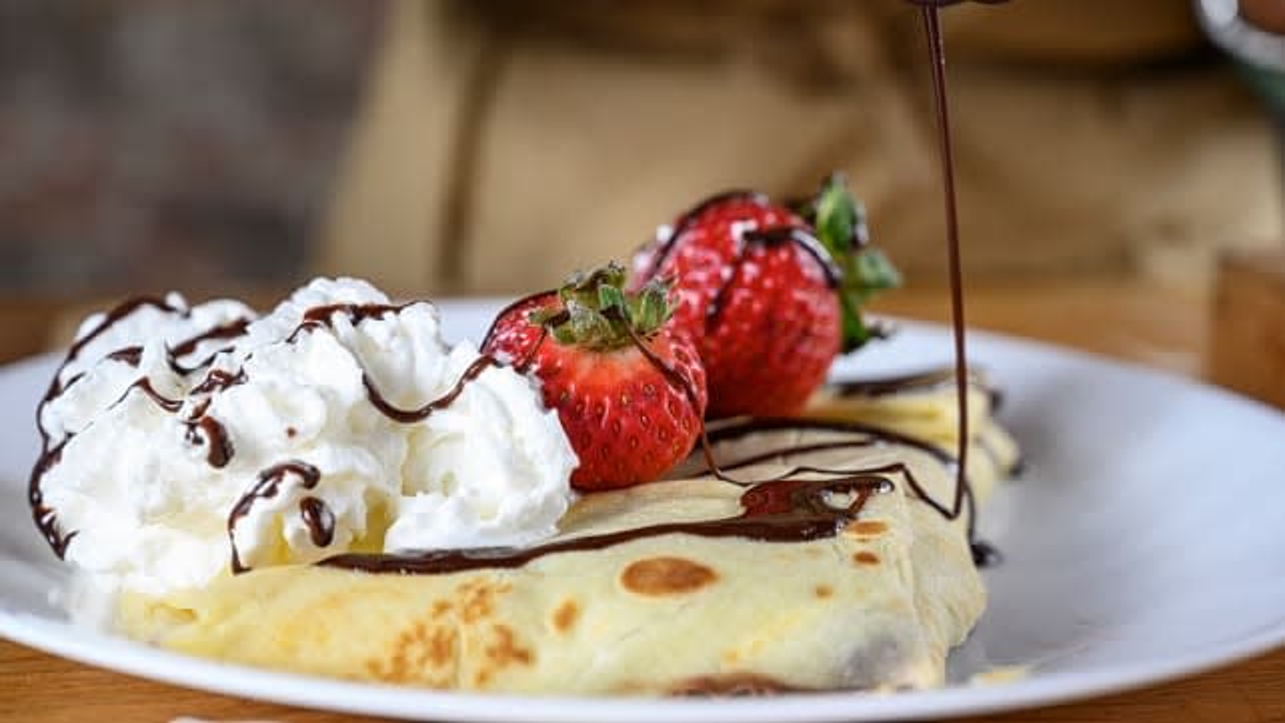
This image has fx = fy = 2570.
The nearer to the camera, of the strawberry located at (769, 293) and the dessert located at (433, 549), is the dessert.
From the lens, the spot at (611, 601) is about 40.8 centimetres away.
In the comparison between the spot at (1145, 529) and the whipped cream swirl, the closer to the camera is the whipped cream swirl.
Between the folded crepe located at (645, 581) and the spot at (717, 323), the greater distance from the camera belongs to the spot at (717, 323).
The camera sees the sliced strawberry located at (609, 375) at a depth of 44.7 centimetres.
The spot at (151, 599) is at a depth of 42.7 centimetres.
